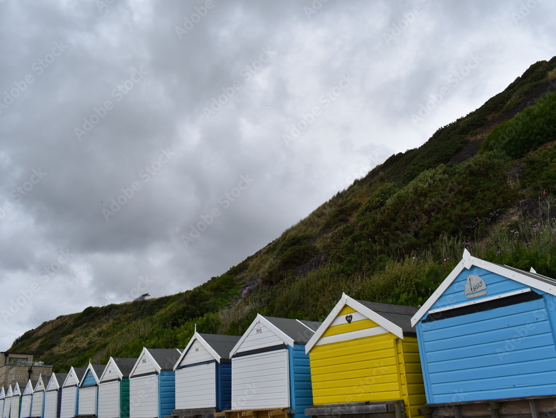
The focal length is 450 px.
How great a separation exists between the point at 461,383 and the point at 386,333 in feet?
5.88

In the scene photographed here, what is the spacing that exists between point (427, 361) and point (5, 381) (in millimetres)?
42277

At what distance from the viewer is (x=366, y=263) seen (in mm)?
21120

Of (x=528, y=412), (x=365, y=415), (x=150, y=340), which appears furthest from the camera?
(x=150, y=340)

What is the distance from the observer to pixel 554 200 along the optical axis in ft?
56.0

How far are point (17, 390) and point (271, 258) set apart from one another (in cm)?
1960

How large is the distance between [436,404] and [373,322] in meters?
2.08

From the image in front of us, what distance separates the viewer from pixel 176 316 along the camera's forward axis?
98.7 feet

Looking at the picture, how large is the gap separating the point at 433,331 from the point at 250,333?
5988 mm

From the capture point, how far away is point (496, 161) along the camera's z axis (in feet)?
71.9

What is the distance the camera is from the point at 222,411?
1364 cm

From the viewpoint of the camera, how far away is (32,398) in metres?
28.0

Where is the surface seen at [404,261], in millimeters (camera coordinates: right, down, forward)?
(5273, 2186, 18893)

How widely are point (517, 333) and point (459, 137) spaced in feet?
93.1

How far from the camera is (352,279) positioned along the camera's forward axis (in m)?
20.7

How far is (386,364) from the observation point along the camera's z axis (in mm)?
9467

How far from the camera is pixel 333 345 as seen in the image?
1072 cm

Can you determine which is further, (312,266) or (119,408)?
(312,266)

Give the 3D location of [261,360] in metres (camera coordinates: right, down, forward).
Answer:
(-0.47, 4.19, 12.55)

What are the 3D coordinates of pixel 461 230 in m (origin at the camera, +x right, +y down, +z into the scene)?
(7.58, 0.91, 18.77)

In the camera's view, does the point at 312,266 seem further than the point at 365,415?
Yes

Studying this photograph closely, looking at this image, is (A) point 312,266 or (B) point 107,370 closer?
(B) point 107,370

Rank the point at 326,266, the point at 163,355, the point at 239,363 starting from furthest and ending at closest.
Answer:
the point at 326,266 → the point at 163,355 → the point at 239,363
